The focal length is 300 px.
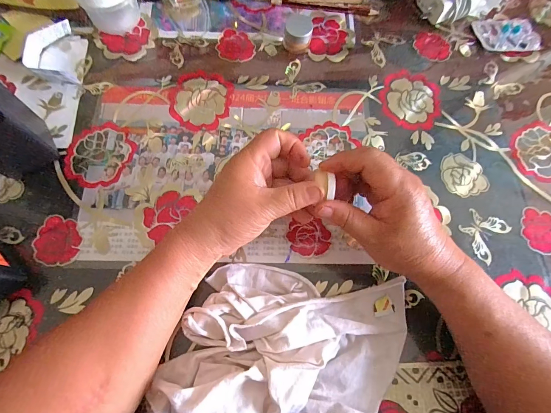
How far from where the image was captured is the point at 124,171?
1.037ft

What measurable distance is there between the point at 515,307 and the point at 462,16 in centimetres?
35.2

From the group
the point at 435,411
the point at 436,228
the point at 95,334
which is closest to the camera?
the point at 95,334

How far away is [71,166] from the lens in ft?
1.022

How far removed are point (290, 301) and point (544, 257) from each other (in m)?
0.266

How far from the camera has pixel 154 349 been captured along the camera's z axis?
0.226m

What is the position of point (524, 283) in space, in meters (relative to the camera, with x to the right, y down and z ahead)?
(0.243, 0.076, 0.301)

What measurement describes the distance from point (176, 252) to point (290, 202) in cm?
9.5

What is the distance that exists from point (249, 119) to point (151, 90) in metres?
0.120

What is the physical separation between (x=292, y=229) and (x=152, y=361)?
16.6cm

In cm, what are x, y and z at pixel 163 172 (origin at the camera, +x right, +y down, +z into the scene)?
(-11.9, -3.6, 31.8)

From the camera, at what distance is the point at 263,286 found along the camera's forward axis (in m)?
0.286

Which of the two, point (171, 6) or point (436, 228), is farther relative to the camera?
point (171, 6)

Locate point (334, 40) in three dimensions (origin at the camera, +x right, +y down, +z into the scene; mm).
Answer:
(74, -209, 387)

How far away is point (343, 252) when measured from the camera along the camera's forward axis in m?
0.301

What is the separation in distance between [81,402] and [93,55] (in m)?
0.359

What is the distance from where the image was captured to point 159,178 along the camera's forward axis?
0.314 metres

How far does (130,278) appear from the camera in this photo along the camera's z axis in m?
0.226

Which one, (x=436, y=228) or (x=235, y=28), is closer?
(x=436, y=228)

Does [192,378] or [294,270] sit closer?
[192,378]

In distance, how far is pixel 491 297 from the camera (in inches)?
9.06

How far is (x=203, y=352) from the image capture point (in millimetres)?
255

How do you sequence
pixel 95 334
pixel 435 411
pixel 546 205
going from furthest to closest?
pixel 546 205, pixel 435 411, pixel 95 334
